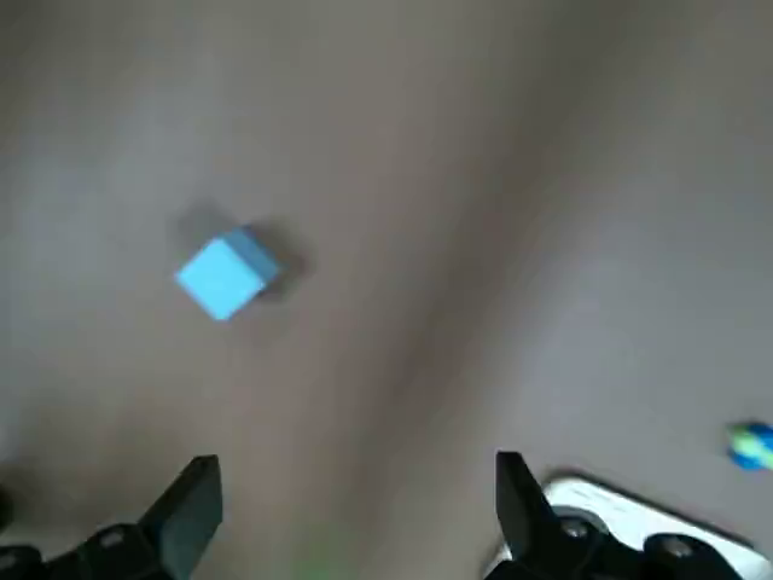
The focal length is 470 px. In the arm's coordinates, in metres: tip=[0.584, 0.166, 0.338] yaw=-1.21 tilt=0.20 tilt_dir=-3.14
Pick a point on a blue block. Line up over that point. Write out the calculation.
Blue block: pixel (232, 268)
Going straight down, the gripper lands at: (403, 245)
Error right in the image ≈ -0.156 m
Error up in the image ≈ -0.009 m
Image right, in the arm's axes = (cos(yaw), sin(yaw)) = (cos(-1.21), sin(-1.21)) = (0.353, -0.936)
Image up, in the arm's axes = (-sin(yaw), cos(yaw)) = (0.936, 0.353)
Move = error right × image right + error up × image up = -0.156 × (0.353, -0.936) + (-0.009) × (0.936, 0.353) = (-0.063, 0.143) m
New position = tip + move = (0.584, 0.166) + (-0.063, 0.143) = (0.521, 0.309) m
Distance to move = √((-0.063)² + 0.143²) = 0.156 m
Lined up to begin with (within 0.02 m)? 0.156 ≥ 0.02, so no
